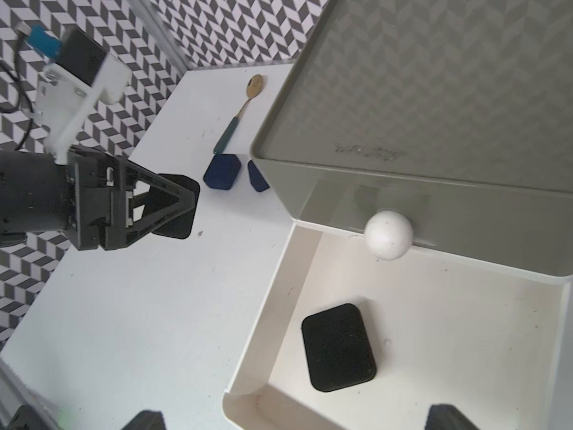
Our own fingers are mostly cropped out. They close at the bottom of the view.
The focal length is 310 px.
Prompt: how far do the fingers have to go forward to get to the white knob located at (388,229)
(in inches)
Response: 4.1 inches

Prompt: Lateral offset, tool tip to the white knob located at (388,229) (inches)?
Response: Right 2.3 inches

